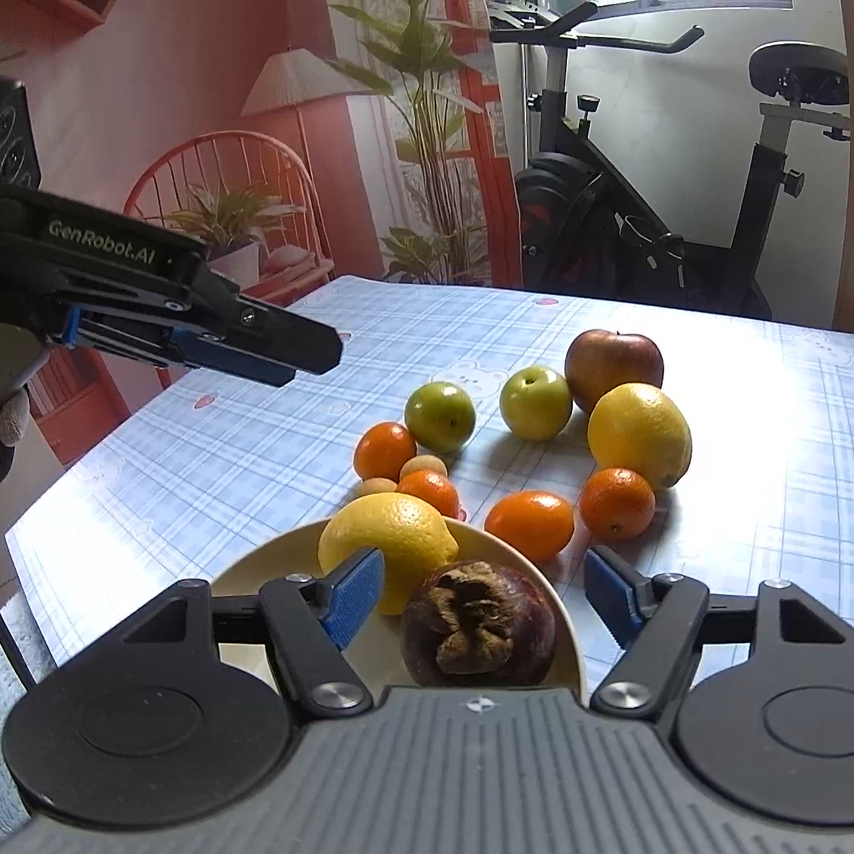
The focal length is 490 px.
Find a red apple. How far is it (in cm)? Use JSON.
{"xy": [614, 368], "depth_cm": 29.6}
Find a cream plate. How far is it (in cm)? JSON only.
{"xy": [274, 559], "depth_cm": 23.4}
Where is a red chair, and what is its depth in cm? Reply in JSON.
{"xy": [222, 171], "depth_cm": 75.7}
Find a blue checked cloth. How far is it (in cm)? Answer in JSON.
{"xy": [813, 460], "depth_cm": 26.3}
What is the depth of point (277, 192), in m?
0.85
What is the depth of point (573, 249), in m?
1.22
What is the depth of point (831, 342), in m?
0.37
